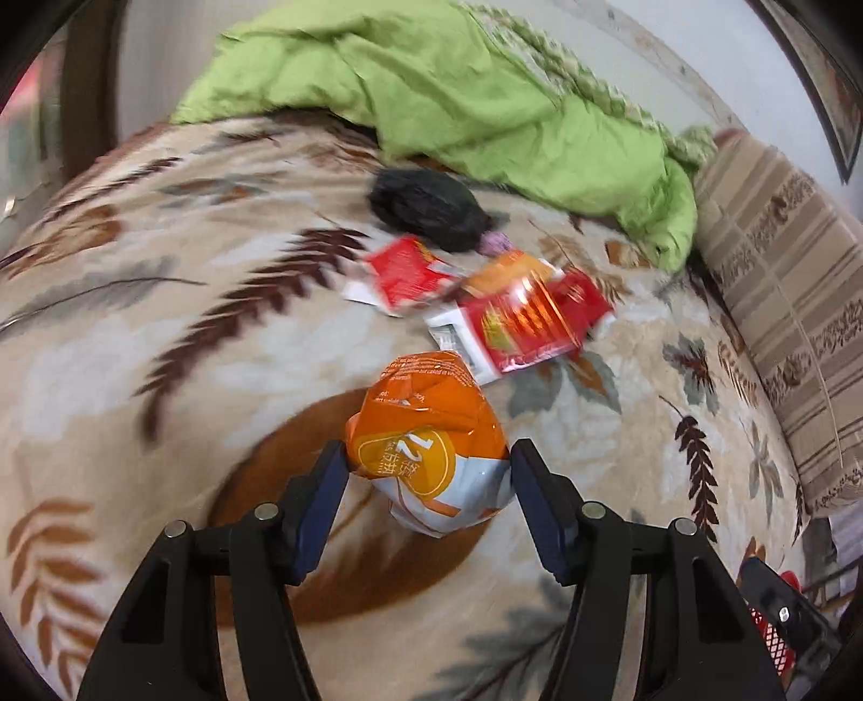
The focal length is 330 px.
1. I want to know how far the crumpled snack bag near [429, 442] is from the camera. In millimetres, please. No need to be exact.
104
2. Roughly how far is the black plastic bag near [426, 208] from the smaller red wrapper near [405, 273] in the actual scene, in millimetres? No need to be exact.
65
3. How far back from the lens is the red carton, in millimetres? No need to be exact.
235
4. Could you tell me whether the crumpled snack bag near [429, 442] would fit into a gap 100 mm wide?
yes
